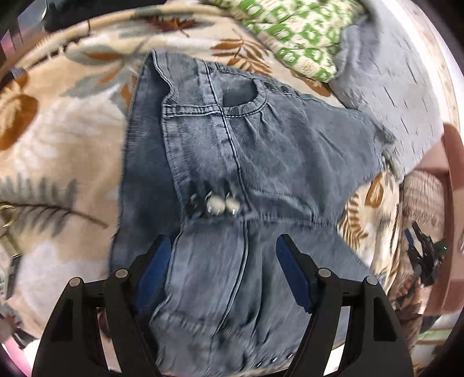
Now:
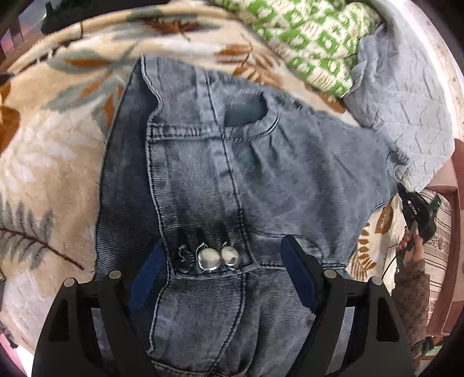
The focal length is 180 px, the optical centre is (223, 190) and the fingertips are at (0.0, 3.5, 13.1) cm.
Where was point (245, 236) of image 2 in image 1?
[244, 190]
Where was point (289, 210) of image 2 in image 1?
[280, 173]
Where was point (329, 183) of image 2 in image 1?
[314, 153]
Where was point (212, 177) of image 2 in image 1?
[215, 144]
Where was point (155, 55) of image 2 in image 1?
[164, 50]
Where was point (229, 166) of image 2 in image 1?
[228, 136]
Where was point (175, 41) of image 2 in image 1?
[177, 37]
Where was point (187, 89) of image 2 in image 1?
[191, 78]
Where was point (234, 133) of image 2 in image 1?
[231, 111]
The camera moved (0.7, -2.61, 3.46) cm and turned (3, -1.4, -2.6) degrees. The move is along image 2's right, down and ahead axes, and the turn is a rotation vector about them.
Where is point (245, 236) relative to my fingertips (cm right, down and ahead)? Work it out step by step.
Same point in image 1: (244, 190)
Lens distortion: small
Without the rotation = (244, 190) rotated by (-3, 1.4, 2.6) degrees = (248, 201)
Parallax in y = 201 − 236 = -35 px
Pixels from centre = 201 − 190 = 11 px
Depth = (focal length × move down − pixels from centre × move ahead) / parallax = (180 × (-2.61) − 11 × 3.46) / (-35) = (-469.8 − 38.06) / (-35) = -507.86 / (-35) = 14.5 cm
Right of the camera = (x − centre x) × depth / focal length = (245 − 223) × 14.5 / 180 = 1.8 cm
Down from the camera = (y − centre y) × depth / focal length = (236 − 190) × 14.5 / 180 = 3.7 cm
Offset = (right, down, depth) − fingertips = (1.8, 3.7, 14.5) − (0.0, 3.5, 13.1) = (1.8, 0.2, 1.4) cm
Between the fingers? maybe
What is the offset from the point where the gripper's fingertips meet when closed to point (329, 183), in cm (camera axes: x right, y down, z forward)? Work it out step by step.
Same point in image 1: (314, 153)
Lens distortion: too large to triangulate
Depth by eye ≈ 18.8 cm
Right of the camera ≈ 12.7 cm
Down from the camera ≈ -0.8 cm
Offset = (right, down, depth) − fingertips = (12.7, -0.8, 18.8) − (0.0, 3.5, 13.1) = (12.7, -4.3, 5.7) cm
Between the fingers? no
